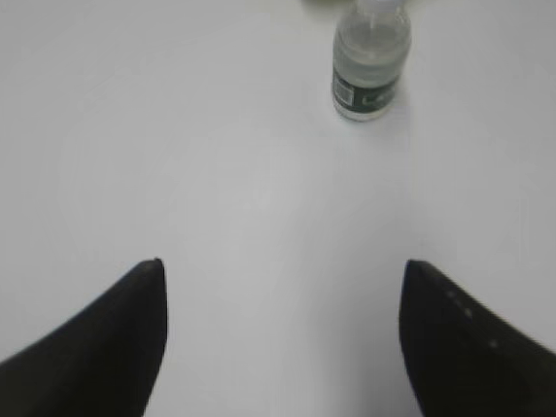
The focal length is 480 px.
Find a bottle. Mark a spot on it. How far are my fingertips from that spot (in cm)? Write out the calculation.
Where the fingertips would meet: at (281, 308), depth: about 12.0 cm
Bottle: at (372, 35), depth: about 33.6 cm
Forward = object depth - fingertip depth = 33.6 - 12.0 = 21.6 cm
Right of the fingertips: about 6.9 cm
Down from the fingertips: about -12.7 cm
Distance = sqrt(forward^2 + right^2 + down^2) = sqrt(21.6^2 + 6.9^2 + (-12.7)^2) = 26.0 cm
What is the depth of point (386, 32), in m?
0.336
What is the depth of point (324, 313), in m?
0.406
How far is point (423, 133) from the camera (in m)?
0.444
